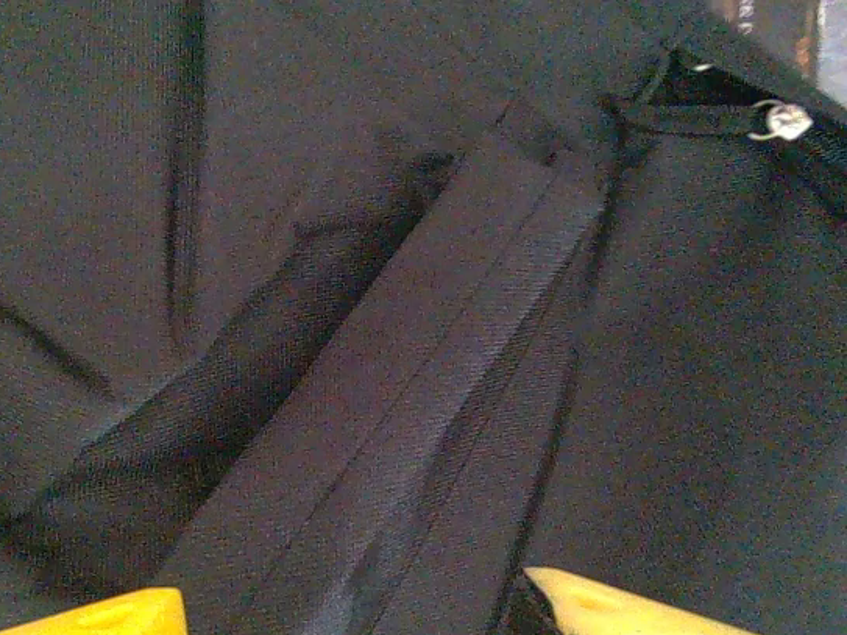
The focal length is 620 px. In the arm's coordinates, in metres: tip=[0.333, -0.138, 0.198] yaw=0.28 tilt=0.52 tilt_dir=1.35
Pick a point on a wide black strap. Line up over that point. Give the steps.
Wide black strap: at (379, 453)
Spot straight below the gripper: (295, 531)
Error right in the image ≈ 0.021 m
Error up in the image ≈ 0.017 m
Image right, in the arm's axes = (cos(yaw), sin(yaw)) = (cos(0.28), sin(0.28)) = (0.961, 0.276)
Image up, in the arm's axes = (-sin(yaw), cos(yaw)) = (-0.276, 0.961)
Move = error right × image right + error up × image up = 0.021 × (0.961, 0.276) + 0.017 × (-0.276, 0.961) = (0.015, 0.022) m
Target = tip + move = (0.333, -0.138) + (0.015, 0.022) = (0.348, -0.116) m
Length of the move = √(0.015² + 0.022²) = 0.027 m
Lined up before the move (within 0.02 m)? 0.027 ≥ 0.02, so no
